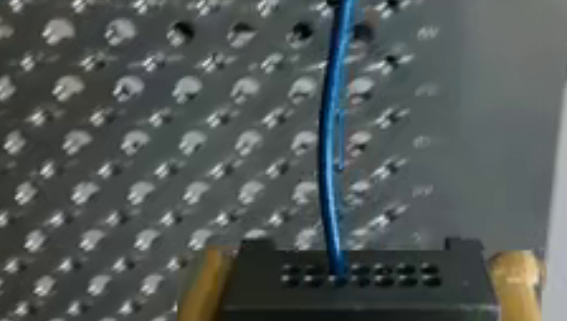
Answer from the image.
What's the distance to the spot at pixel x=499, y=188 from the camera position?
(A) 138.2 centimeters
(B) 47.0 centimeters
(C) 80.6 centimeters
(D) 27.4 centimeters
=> D
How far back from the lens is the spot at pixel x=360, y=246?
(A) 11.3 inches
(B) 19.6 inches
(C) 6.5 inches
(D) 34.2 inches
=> A
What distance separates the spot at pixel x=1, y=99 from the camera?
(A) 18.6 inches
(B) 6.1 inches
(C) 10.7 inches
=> C
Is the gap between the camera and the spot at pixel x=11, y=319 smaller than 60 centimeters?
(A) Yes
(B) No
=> A
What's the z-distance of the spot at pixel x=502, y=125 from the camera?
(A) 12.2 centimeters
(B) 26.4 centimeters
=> B
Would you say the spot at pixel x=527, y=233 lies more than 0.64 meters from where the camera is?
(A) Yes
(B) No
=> B
